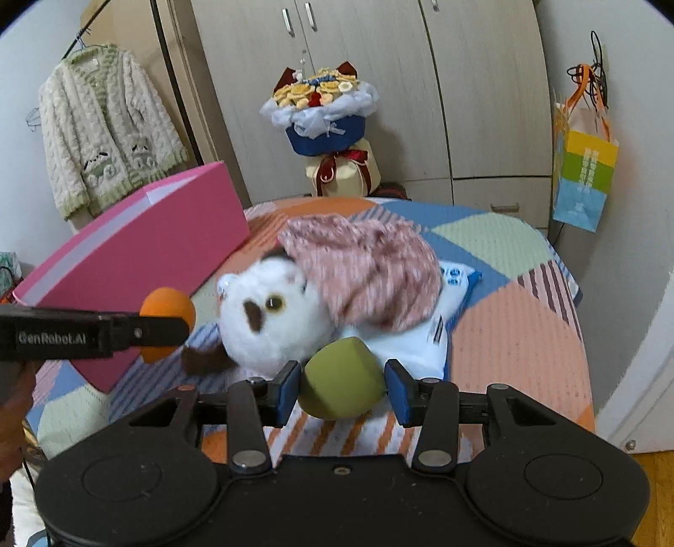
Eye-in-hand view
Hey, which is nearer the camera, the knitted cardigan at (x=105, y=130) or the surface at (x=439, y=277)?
Looks like the surface at (x=439, y=277).

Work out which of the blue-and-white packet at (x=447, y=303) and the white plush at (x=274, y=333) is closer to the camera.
Closer: the white plush

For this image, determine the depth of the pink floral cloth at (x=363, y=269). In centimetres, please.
17.0 centimeters or so.

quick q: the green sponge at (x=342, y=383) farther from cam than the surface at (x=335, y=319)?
No

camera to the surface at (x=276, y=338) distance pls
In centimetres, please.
I'd say 17.3 centimeters.

